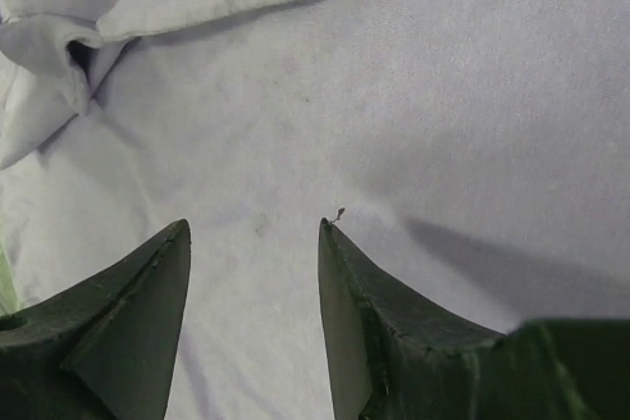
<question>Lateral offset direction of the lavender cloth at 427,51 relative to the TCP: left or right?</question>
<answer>Right.</answer>
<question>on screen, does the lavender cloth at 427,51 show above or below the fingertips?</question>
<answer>Above.</answer>
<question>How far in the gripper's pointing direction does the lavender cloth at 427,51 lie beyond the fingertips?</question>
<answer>3.4 cm.</answer>
